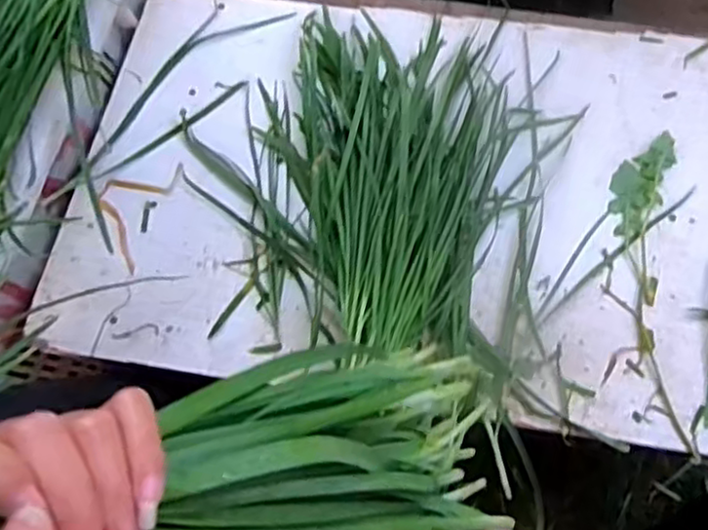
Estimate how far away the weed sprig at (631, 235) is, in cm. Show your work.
Edge pixels: (668, 132), (687, 455)
True size ≈ 27.7 cm
Size in pixels = √((687 − 668)² + (455 − 132)²) = 324 px
Focal length ≈ 680 px
Distance from the camera = focal length × true size / size in pixels = 680 × 27.7 / 324 = 58.1 cm
